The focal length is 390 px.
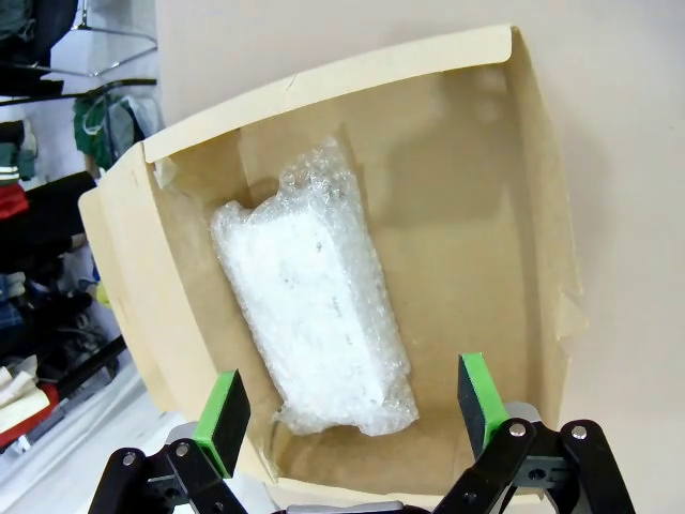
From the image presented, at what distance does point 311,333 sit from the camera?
21.9 centimetres

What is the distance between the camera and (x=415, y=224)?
0.767 ft

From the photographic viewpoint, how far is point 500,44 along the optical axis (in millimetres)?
109

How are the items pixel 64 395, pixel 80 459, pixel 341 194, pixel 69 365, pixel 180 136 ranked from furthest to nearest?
pixel 69 365, pixel 64 395, pixel 80 459, pixel 341 194, pixel 180 136

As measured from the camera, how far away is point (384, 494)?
0.686 ft

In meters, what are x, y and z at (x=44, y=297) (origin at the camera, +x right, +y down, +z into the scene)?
(-1.823, 0.204, 1.839)

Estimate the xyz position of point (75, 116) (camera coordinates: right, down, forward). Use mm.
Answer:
(-1047, -567, 1167)

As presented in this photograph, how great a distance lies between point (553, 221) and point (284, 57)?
0.19 m

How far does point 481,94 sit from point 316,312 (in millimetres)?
153

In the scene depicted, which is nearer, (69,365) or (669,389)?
(669,389)

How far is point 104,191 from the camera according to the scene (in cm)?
25.8

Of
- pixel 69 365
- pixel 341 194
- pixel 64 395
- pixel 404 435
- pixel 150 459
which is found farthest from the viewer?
pixel 69 365

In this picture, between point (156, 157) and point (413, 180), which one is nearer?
point (156, 157)

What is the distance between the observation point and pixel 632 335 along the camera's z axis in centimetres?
21.0

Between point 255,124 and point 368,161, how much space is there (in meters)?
0.08

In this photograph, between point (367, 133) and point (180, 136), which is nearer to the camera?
point (180, 136)

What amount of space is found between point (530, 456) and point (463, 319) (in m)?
0.16

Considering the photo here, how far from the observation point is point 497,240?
0.22 metres

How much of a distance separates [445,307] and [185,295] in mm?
160

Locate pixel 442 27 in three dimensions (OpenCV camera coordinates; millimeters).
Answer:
(54, -133, 188)

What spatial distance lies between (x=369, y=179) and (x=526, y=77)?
12.1cm

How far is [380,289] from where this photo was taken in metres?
0.23

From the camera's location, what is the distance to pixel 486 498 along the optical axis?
0.07m
